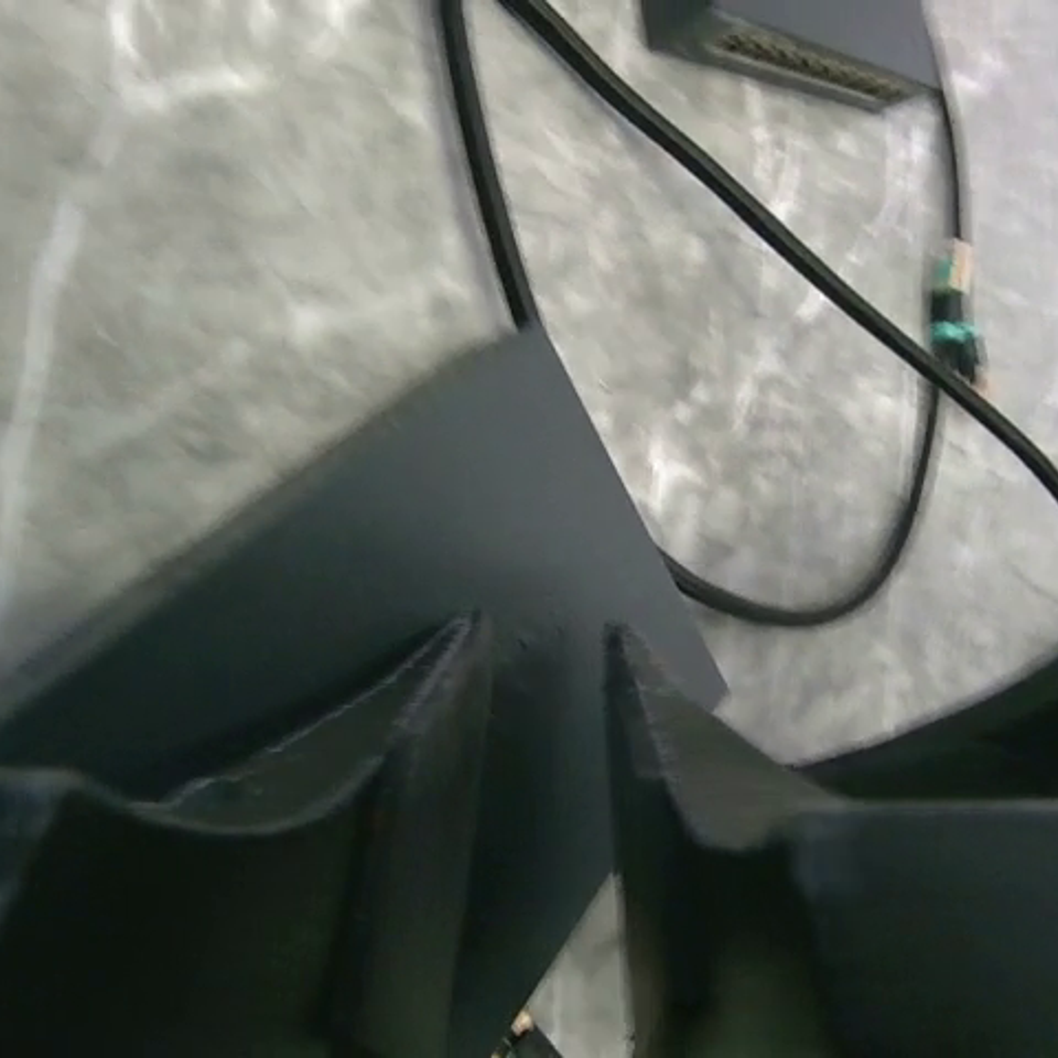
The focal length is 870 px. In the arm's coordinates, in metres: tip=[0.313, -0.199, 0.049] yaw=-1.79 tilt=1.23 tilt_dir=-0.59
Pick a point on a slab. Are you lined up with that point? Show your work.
Slab: pixel (384, 552)
Where the gripper would land if lowered vertically: (417, 644)
Offset right in the picture ≈ -0.022 m
Offset up in the picture ≈ 0.013 m
Picture right, in the arm's axes = (cos(yaw), sin(yaw)) = (cos(-1.79), sin(-1.79)) = (-0.217, -0.976)
Picture up, in the arm's axes = (-sin(yaw), cos(yaw)) = (0.976, -0.217)
Move = offset right × picture right + offset up × picture up = -0.022 × (-0.217, -0.976) + 0.013 × (0.976, -0.217) = (0.017, 0.019) m
Goal = tip + move = (0.313, -0.199) + (0.017, 0.019) = (0.330, -0.180) m
Distance to move = √(0.017² + 0.019²) = 0.025 m
Lined up (within 0.02 m)? 0.025 ≥ 0.02, so no
